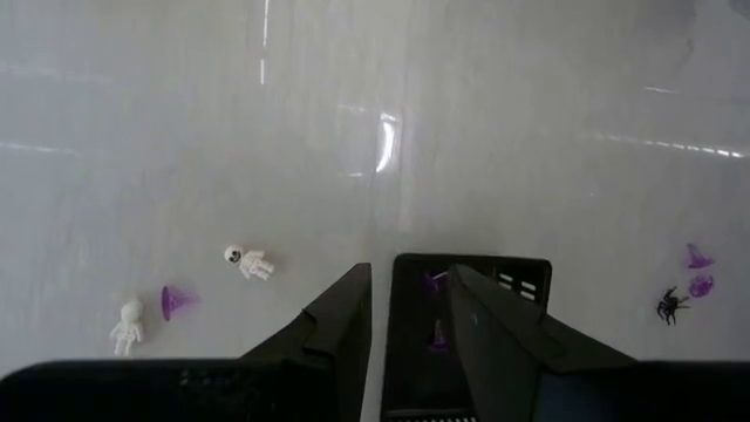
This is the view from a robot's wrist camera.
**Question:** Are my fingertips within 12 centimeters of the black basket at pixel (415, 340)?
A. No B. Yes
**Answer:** A

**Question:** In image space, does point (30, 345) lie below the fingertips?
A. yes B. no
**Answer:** A

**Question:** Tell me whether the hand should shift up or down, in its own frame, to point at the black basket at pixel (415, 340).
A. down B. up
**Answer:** A

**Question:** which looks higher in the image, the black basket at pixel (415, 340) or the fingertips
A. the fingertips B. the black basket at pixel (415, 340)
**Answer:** A

